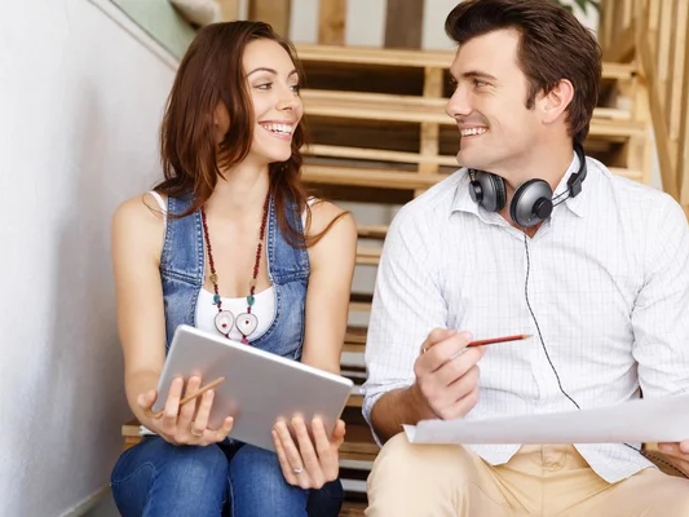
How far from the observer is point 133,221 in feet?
5.00

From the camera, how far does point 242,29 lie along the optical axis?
1611mm

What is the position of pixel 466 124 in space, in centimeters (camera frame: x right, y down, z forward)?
(19, -21, 147)

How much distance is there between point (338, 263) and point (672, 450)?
657 millimetres

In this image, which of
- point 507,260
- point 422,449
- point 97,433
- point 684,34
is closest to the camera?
point 422,449

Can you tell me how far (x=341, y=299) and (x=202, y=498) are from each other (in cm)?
44

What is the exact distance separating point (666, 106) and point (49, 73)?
1.52 m

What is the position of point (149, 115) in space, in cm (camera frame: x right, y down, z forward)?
(-44, -32, 207)

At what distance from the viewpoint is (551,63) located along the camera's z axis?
1.48m

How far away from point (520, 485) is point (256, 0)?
250cm

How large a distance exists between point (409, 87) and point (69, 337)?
61.2 inches

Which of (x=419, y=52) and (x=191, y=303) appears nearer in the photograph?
(x=191, y=303)

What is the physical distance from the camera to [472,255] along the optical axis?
4.65 ft

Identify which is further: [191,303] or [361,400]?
[361,400]

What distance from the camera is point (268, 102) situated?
62.4 inches

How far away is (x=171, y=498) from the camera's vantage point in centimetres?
126

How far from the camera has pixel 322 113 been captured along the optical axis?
94.0 inches

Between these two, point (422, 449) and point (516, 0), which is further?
point (516, 0)

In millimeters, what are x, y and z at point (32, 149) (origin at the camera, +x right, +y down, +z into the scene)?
(-473, -166, 1389)

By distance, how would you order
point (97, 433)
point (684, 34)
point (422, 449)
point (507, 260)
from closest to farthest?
1. point (422, 449)
2. point (507, 260)
3. point (97, 433)
4. point (684, 34)

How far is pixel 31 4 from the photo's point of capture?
1.34m

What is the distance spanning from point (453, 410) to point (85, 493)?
91cm

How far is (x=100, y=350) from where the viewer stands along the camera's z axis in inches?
69.9
